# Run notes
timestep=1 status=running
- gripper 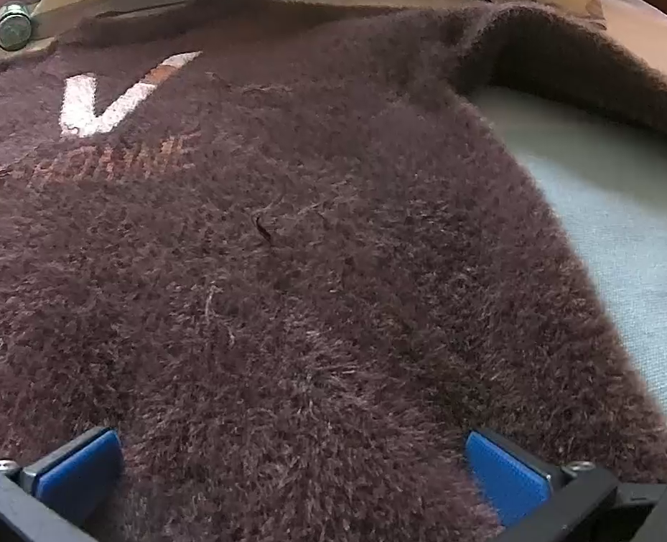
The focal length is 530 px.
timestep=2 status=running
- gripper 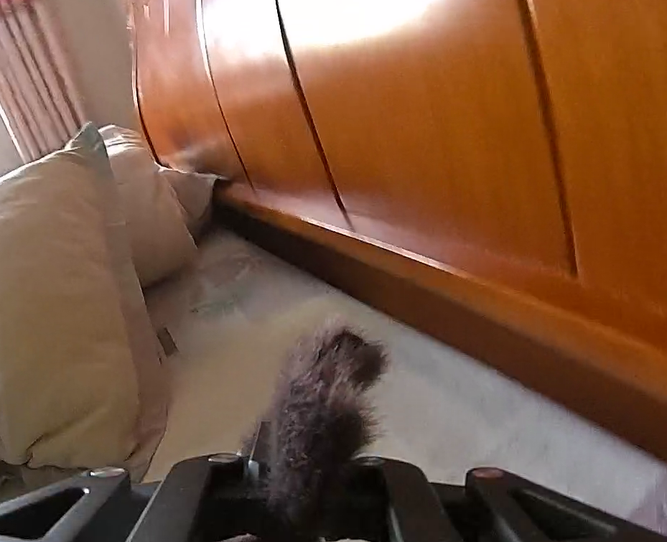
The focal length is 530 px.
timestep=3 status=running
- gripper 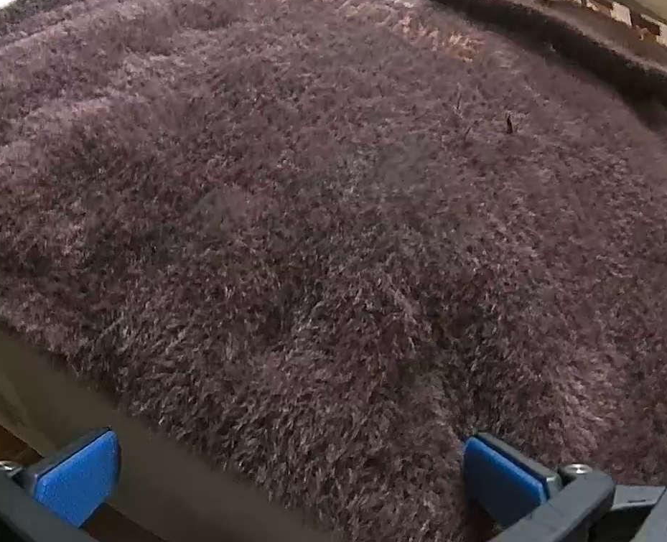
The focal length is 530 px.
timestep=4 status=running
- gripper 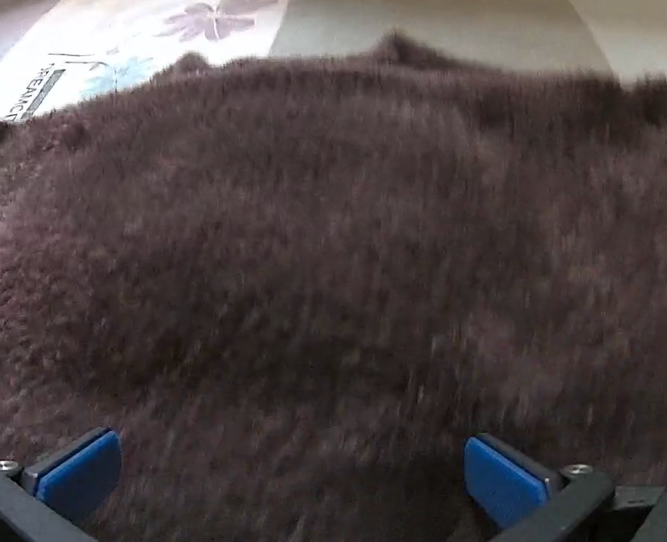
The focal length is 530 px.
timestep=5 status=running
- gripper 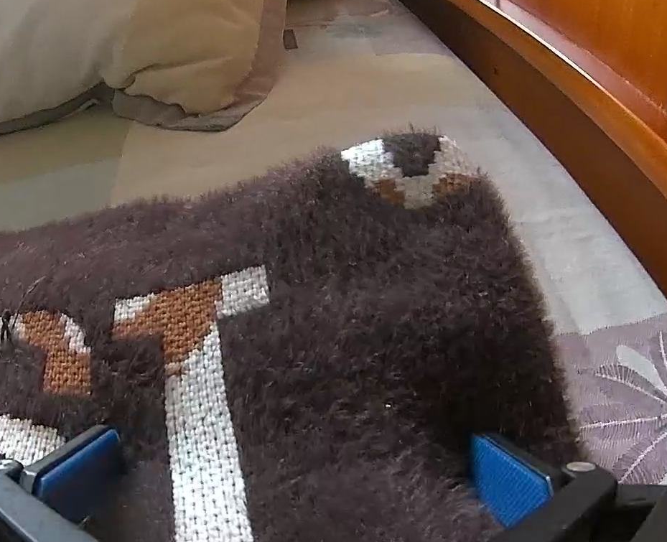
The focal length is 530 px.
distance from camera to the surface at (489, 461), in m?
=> 0.119 metres
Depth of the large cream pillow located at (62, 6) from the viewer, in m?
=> 0.441 metres
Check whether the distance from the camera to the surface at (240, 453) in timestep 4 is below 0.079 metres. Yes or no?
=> no
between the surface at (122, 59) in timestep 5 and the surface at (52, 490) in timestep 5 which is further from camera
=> the surface at (122, 59) in timestep 5
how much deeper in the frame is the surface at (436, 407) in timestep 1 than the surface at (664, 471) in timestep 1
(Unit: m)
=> 0.033 metres
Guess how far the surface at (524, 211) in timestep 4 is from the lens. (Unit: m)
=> 0.195 metres
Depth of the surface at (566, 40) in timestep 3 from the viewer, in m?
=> 0.329 metres
